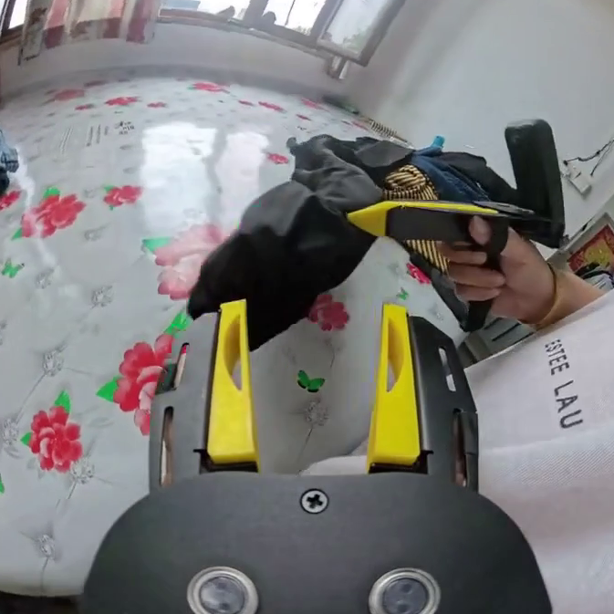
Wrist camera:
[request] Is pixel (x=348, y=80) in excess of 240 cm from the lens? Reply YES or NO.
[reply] NO.
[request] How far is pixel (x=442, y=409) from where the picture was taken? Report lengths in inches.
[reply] 2.8 in.
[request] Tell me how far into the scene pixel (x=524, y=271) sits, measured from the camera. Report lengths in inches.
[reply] 6.5 in.
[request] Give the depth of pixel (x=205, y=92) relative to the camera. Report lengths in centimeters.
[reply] 82.0 cm.
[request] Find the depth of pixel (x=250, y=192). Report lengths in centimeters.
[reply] 46.9 cm.
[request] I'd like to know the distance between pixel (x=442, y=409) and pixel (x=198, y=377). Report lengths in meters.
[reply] 0.081 m.
